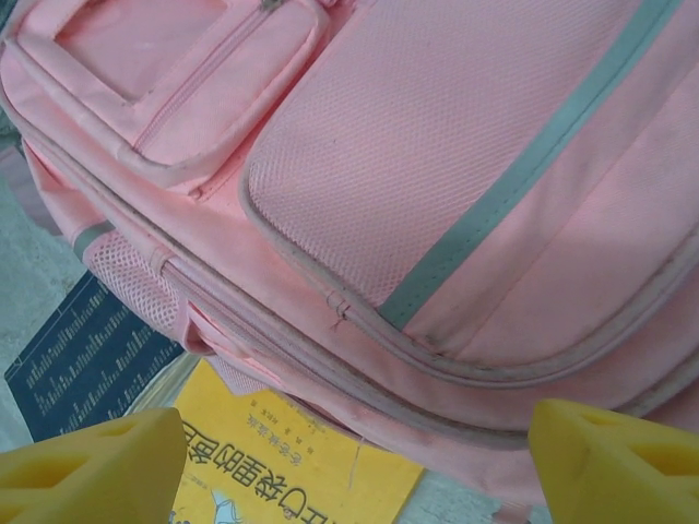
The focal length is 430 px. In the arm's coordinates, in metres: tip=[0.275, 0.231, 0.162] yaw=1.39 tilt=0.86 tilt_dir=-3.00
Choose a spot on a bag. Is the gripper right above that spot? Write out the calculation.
Bag: pixel (411, 213)
Where the gripper would land: (412, 422)
Error right in the picture ≈ 0.008 m
Error up in the picture ≈ 0.069 m
Picture right, in the arm's axes = (cos(yaw), sin(yaw)) = (cos(1.39), sin(1.39)) = (0.180, 0.984)
Picture up, in the arm's axes = (-sin(yaw), cos(yaw)) = (-0.984, 0.180)
Move = error right · picture right + error up · picture up = 0.008 · (0.180, 0.984) + 0.069 · (-0.984, 0.180) = (-0.066, 0.020) m
New position = tip + move = (0.275, 0.231) + (-0.066, 0.020) = (0.209, 0.251) m
Distance to move = √((-0.066)² + 0.020²) = 0.069 m
Lined up (within 0.02 m)? 0.069 ≥ 0.02, so no
